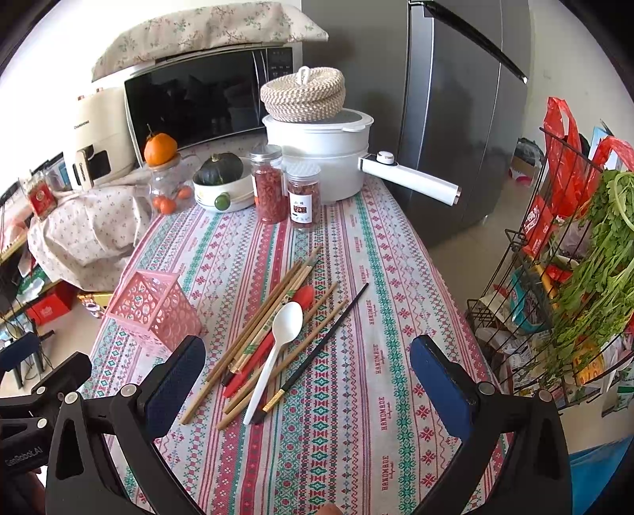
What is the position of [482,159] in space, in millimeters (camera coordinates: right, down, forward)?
(626, -391, 652)

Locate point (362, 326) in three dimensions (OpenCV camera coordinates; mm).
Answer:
(69, 78, 310)

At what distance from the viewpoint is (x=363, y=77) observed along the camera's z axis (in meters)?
0.510

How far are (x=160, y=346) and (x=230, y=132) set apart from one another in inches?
22.34

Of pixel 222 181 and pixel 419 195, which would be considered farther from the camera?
pixel 419 195

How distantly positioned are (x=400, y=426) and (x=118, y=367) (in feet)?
1.249

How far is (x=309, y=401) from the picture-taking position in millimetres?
241

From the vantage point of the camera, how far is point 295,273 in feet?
1.251

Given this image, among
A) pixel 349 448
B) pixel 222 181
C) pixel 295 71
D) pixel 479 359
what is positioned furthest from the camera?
pixel 295 71

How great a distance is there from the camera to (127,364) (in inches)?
10.09

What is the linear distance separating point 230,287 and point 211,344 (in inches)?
3.93

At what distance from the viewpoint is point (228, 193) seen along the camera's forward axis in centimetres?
44.5

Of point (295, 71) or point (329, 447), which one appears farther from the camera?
point (295, 71)

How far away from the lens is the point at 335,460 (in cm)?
18.9

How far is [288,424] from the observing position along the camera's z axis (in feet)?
0.729

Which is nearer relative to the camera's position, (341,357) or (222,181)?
(341,357)

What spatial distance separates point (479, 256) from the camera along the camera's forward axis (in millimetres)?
839

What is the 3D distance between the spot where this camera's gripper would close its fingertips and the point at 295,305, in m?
0.177

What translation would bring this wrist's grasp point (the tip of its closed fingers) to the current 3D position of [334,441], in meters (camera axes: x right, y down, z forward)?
(0.024, 0.144, 0.076)

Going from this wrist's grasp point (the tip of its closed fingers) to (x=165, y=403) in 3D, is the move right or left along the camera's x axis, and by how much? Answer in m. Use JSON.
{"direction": "left", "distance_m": 0.052}

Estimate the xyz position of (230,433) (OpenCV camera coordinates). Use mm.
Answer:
(-86, 182, 210)

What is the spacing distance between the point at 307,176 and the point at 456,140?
19.31 inches

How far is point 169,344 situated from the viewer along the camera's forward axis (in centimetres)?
23.4

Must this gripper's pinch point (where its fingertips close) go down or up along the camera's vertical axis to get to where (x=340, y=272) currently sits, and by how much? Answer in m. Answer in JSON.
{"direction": "up", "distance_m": 0.029}

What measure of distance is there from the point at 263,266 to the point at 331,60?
2.288 ft

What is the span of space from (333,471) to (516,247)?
40.3cm

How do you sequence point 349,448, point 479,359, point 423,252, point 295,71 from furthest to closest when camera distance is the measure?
point 295,71 → point 423,252 → point 479,359 → point 349,448
